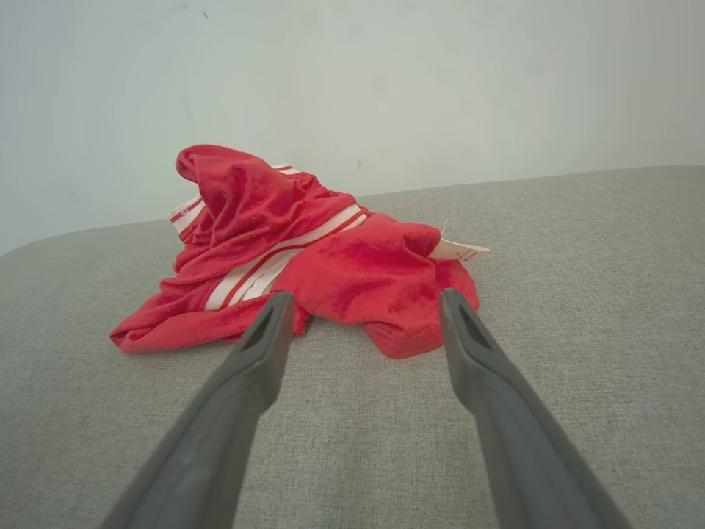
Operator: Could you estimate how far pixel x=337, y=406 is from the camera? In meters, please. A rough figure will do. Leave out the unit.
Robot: 0.19
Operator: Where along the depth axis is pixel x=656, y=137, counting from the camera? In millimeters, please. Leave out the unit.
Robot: 512
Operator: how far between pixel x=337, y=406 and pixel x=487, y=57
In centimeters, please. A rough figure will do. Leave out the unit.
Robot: 53
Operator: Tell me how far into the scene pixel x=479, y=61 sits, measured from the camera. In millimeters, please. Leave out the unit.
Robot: 520
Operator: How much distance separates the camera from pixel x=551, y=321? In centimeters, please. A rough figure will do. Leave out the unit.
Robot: 21
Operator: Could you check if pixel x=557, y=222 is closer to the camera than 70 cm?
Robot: Yes
